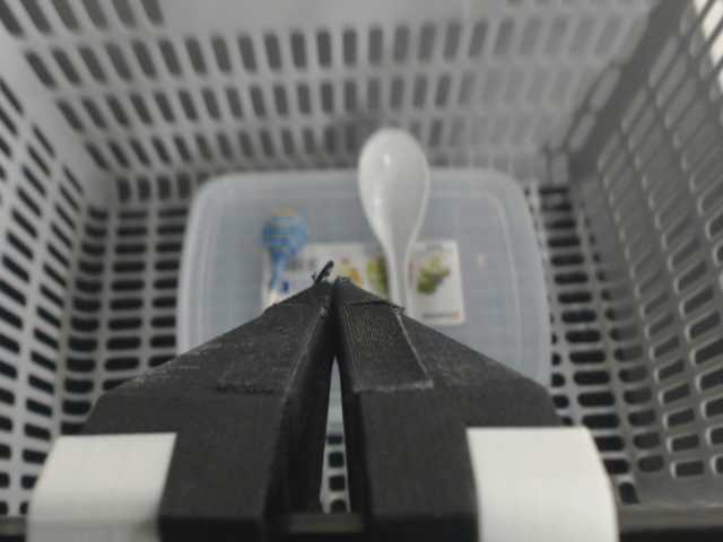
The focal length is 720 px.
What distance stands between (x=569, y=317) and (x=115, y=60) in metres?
0.340

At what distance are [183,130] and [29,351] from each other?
0.179 metres

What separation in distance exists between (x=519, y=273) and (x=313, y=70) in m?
0.183

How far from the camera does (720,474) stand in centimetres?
38.8

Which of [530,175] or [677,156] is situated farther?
[530,175]

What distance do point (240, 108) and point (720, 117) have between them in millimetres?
294

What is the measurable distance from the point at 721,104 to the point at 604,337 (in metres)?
0.167

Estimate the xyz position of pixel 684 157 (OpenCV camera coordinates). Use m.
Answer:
(0.197, -0.064, 0.421)

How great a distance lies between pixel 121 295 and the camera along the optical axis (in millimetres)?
500

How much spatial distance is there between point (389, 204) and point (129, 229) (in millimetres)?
214

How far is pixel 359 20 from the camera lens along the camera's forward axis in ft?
1.397

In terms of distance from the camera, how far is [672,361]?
1.423 feet

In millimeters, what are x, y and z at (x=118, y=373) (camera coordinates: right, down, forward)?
(-153, 71, 475)

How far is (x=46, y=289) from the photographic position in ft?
1.512

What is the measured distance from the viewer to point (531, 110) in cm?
50.5

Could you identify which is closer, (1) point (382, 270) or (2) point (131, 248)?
(1) point (382, 270)

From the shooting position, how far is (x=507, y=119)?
1.681 feet

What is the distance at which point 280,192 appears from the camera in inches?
17.36

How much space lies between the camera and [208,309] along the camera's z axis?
407 mm

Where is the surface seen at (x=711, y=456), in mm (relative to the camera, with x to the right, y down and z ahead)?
(199, 105, 393)

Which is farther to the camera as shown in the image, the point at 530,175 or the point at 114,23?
the point at 530,175
